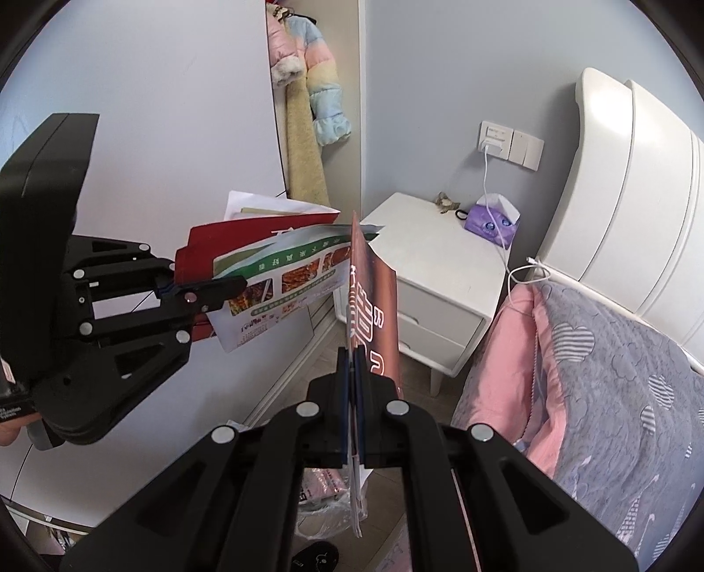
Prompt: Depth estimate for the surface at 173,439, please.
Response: About 18.6 in from the camera.

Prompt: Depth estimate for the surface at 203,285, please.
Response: About 5.6 in from the camera.

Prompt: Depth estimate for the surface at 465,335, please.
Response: About 21.7 in from the camera.

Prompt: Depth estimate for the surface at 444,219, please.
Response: About 27.3 in from the camera.

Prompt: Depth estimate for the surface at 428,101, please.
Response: About 21.9 in from the camera.

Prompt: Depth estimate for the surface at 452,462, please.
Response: About 2.5 in from the camera.

